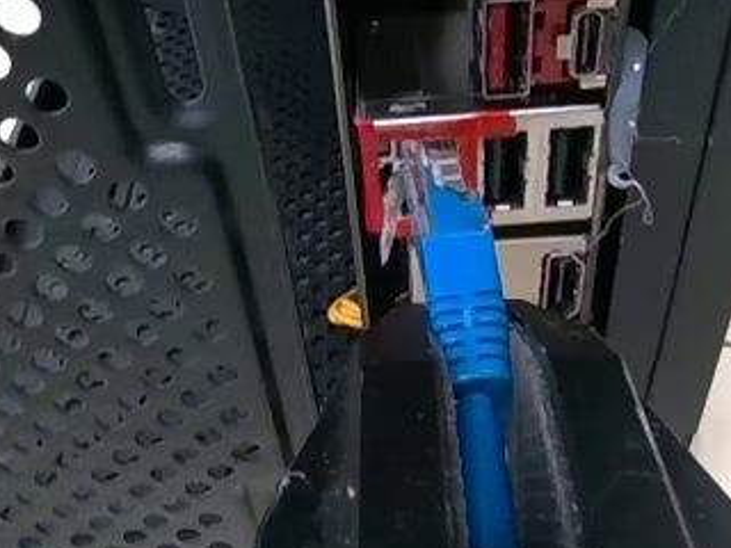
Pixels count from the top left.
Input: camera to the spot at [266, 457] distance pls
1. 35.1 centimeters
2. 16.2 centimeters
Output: 2
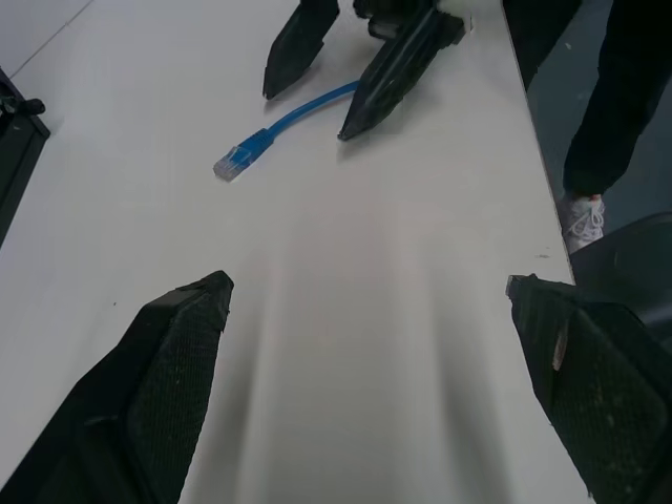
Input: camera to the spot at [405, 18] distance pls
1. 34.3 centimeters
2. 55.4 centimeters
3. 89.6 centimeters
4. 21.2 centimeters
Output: 4
